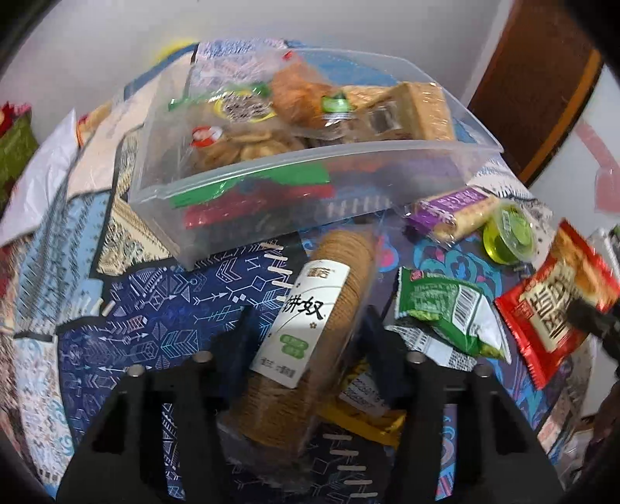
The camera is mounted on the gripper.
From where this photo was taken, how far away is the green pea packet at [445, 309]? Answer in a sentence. The range from the camera to the green pea packet at [445, 309] is 10.0 centimetres.
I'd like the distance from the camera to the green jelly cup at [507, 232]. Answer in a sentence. Relative to the camera, the green jelly cup at [507, 232] sits at a depth of 13.9 centimetres.
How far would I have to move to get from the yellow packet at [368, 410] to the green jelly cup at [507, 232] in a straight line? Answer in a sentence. Taking depth into account, the yellow packet at [368, 410] and the green jelly cup at [507, 232] are 16.2 centimetres apart.
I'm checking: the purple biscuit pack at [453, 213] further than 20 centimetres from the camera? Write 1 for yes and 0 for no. 0
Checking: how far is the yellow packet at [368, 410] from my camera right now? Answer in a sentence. From where the picture was taken, the yellow packet at [368, 410] is about 9.0 centimetres away.
